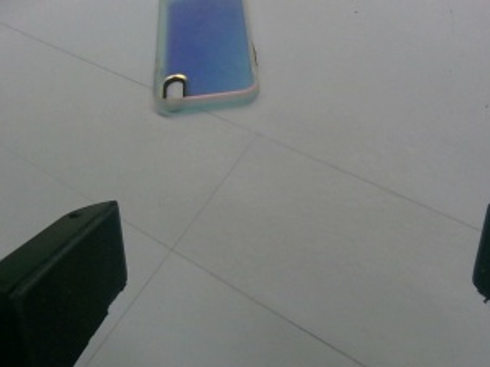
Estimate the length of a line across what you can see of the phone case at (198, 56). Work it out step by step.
Real span ≈ 7.8 cm
Opposite edges: (157, 56), (255, 56)
Span in pixels = 255 − 157 = 98 px
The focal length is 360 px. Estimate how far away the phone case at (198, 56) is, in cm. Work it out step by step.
Depth = focal length × real span ÷ span in pixels = 360 × 7.8 ÷ 98 = 28.7 cm
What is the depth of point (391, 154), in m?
0.22
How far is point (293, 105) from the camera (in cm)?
24.5
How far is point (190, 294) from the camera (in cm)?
18.9
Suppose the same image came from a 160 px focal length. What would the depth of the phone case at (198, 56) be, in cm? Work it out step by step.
Depth = focal length × real span ÷ span in pixels = 160 × 7.8 ÷ 98 = 12.7 cm
